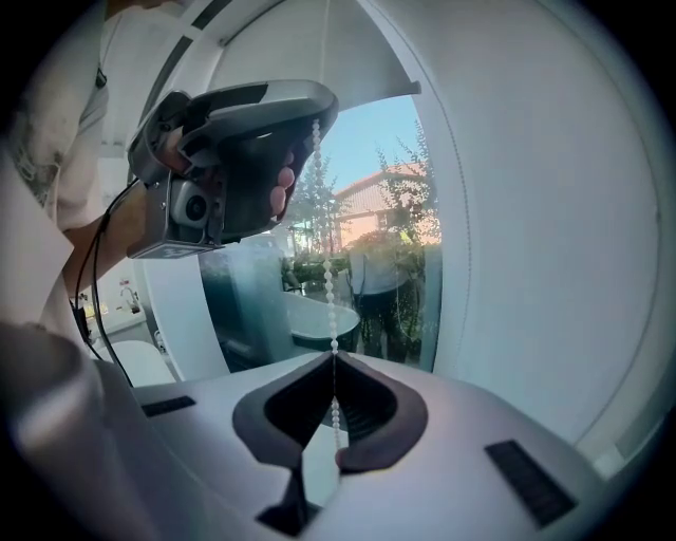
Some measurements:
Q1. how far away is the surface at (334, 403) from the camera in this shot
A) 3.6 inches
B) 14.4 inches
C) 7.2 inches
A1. A

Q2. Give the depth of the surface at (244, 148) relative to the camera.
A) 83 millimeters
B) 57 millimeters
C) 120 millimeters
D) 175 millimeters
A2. A

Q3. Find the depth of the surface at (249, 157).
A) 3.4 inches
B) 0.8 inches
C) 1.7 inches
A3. A

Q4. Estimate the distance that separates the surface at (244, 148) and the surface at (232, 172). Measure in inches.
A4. 0.7 inches

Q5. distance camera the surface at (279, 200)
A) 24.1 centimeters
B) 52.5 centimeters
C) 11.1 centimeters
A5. C

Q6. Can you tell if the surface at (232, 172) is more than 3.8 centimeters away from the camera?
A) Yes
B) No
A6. A

